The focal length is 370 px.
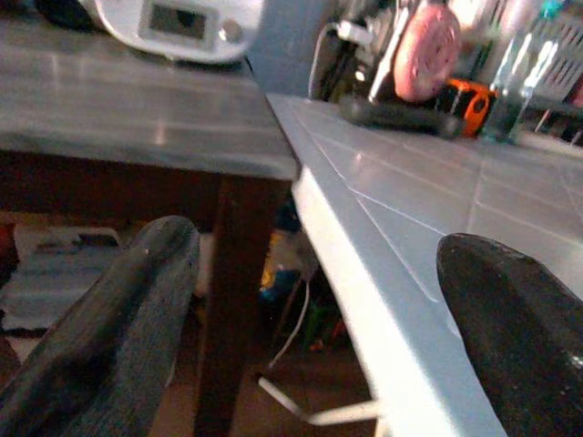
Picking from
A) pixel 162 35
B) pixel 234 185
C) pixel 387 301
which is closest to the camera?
pixel 387 301

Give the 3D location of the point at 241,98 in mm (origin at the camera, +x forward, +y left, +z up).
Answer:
(485, 72, 157)

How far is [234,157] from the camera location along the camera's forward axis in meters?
0.321

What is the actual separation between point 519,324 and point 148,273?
7.1 centimetres

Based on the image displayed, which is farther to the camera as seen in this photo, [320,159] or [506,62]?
[506,62]

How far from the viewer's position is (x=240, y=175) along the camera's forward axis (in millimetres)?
328

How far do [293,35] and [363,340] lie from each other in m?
0.835

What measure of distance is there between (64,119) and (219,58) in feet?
1.165

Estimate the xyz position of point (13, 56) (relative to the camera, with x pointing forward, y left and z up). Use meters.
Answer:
(0.442, 0.340, 0.194)

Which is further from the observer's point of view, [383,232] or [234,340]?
[234,340]

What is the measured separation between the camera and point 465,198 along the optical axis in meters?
0.342

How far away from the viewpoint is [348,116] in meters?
0.516

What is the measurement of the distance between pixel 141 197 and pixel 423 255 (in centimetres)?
24.0

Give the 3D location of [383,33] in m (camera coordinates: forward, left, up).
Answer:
(0.664, -0.156, 0.333)

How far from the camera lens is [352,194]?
0.301 metres

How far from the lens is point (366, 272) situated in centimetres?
21.3

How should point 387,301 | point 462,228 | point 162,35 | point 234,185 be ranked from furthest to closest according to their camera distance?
point 162,35 > point 234,185 > point 462,228 > point 387,301

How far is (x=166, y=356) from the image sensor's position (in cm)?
7.9

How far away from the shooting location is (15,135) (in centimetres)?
27.5

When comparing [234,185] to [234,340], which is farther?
[234,340]

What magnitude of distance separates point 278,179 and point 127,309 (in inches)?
10.99

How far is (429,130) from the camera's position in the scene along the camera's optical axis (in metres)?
0.567

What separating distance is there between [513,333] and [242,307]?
0.393 m
